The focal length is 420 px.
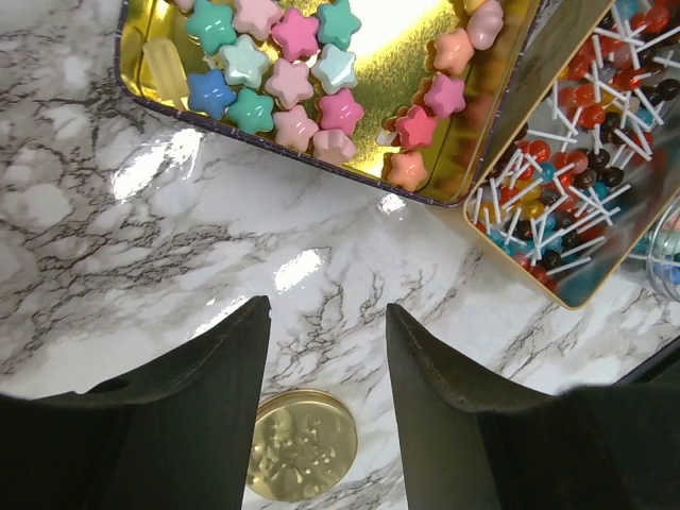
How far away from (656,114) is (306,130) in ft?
0.762

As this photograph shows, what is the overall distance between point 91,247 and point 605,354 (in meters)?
0.385

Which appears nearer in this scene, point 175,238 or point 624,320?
point 175,238

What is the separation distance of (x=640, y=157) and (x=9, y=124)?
1.224ft

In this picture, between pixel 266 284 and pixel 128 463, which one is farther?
pixel 266 284

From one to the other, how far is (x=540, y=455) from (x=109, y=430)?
48mm

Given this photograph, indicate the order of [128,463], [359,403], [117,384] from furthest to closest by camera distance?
[359,403] → [117,384] → [128,463]

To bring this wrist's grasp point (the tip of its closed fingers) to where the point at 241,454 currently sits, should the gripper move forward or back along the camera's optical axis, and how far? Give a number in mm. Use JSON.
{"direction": "back", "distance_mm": 39}

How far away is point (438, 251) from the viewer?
27.8 centimetres

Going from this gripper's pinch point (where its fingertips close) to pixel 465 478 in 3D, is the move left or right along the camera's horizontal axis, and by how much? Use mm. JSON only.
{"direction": "right", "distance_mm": 24}

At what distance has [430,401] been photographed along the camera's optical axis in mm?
74

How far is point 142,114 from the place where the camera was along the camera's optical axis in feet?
0.701

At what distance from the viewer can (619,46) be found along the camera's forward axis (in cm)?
25.3

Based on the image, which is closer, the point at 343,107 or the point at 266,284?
the point at 343,107

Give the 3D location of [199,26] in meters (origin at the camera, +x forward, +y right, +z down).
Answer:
(0.194, -0.068, -0.110)

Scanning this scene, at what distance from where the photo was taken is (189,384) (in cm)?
7.7

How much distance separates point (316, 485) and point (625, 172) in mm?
307

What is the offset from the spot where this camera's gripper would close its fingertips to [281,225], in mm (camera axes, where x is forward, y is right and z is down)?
(98, -30, -39)

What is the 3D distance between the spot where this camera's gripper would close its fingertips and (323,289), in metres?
0.117

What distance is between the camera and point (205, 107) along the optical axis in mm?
204

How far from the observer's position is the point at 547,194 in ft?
0.890

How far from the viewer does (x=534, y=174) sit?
0.874 ft

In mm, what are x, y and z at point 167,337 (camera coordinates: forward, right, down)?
(249, -106, 46)

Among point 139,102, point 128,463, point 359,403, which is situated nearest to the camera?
point 128,463

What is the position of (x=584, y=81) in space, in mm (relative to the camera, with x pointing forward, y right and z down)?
(263, 155, -114)

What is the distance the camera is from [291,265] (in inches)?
10.08

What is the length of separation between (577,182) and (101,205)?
0.960 feet
